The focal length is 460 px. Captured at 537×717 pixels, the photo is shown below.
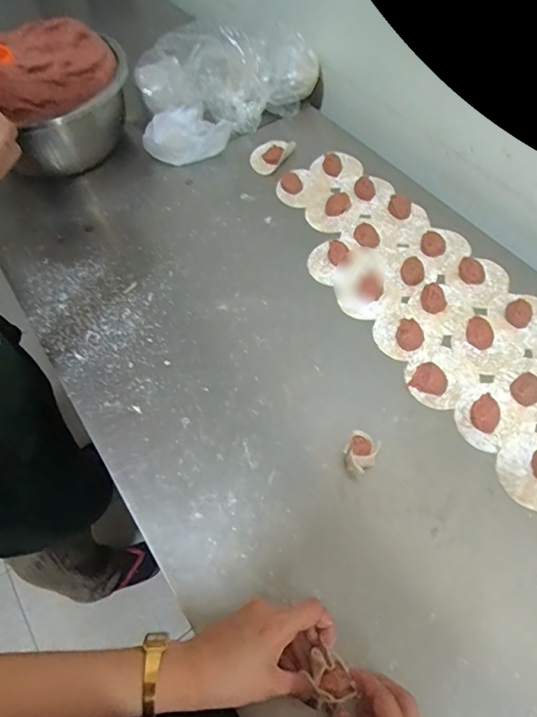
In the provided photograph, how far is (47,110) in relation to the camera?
616mm

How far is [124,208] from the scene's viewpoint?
28.37 inches

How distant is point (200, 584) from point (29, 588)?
994mm

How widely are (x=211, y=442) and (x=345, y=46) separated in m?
0.712

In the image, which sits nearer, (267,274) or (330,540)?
(330,540)

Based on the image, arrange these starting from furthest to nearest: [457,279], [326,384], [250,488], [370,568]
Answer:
[457,279]
[326,384]
[250,488]
[370,568]

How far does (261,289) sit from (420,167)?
32.2 centimetres

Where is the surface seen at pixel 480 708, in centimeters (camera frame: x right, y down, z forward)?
(18.1, 29.8, 39.2)

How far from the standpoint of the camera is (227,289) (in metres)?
0.634

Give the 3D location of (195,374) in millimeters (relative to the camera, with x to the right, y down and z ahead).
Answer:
(-90, 20, 568)

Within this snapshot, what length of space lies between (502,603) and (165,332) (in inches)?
18.64

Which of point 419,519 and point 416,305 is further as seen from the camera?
point 416,305

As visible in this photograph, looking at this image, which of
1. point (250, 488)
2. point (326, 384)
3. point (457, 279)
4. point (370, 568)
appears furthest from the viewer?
point (457, 279)

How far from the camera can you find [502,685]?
0.399 meters

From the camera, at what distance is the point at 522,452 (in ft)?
1.640

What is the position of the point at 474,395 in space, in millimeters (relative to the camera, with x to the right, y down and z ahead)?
(241, 43, 538)

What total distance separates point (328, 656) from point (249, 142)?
735 mm

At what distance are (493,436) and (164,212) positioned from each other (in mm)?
549

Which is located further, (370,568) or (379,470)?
(379,470)

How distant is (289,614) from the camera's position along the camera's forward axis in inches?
14.74

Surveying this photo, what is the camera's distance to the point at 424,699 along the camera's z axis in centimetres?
39.6

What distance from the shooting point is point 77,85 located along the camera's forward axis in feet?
2.294

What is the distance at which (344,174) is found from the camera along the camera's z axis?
72.4 cm
